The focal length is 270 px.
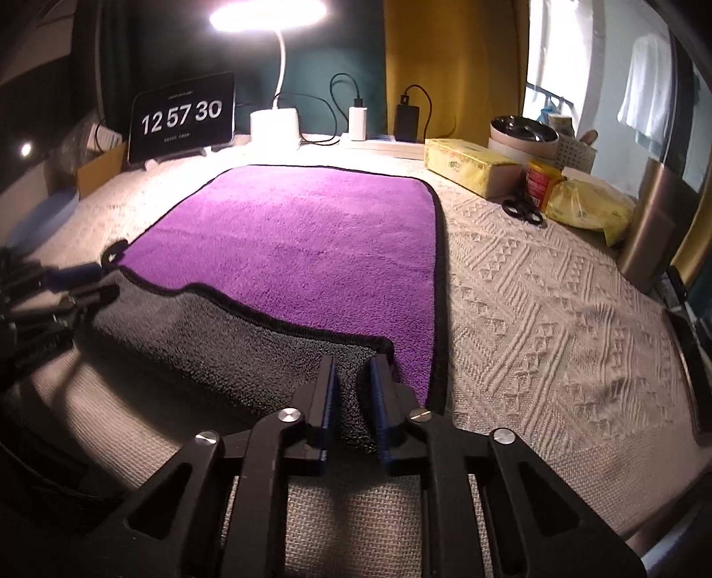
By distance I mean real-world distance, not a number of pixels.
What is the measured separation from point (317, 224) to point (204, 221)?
0.12 m

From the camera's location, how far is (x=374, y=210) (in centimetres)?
25.6

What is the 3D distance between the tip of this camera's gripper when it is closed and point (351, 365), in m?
0.008

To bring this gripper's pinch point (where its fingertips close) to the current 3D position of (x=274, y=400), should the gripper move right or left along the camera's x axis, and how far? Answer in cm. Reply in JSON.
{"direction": "left", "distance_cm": 3.4}

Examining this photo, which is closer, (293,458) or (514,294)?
(293,458)

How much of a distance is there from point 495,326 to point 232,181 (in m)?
0.34

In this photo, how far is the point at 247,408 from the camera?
10.5 cm

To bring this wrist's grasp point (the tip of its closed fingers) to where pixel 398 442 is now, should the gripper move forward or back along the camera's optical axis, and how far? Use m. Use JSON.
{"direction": "back", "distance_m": 0.060}

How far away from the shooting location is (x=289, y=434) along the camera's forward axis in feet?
0.22

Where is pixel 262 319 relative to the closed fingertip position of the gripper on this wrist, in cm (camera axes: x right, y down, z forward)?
(-5.2, -2.0, 1.8)

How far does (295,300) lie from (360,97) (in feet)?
1.47

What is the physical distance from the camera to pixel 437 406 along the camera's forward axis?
0.385 ft

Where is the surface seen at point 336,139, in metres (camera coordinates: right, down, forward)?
(-0.033, -0.295, 0.473)

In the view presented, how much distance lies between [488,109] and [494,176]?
20.9 cm

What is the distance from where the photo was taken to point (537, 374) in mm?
132

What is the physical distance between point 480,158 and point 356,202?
177mm

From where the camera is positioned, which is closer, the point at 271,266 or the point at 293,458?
the point at 293,458

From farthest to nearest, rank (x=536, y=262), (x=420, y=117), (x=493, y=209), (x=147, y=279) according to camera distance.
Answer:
(x=420, y=117)
(x=493, y=209)
(x=536, y=262)
(x=147, y=279)

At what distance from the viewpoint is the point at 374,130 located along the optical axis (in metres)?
0.47

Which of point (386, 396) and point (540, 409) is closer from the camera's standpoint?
point (386, 396)

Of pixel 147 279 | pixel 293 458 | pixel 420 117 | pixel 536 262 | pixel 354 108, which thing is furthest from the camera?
pixel 420 117

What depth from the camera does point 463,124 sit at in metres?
0.41

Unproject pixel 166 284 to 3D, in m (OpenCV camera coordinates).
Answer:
(-0.140, -0.005, 0.170)

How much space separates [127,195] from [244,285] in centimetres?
35.6

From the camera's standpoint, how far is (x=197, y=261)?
0.19 m

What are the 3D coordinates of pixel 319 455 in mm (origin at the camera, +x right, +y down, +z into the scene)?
(-9, 45, 64)

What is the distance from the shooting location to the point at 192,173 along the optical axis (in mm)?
357
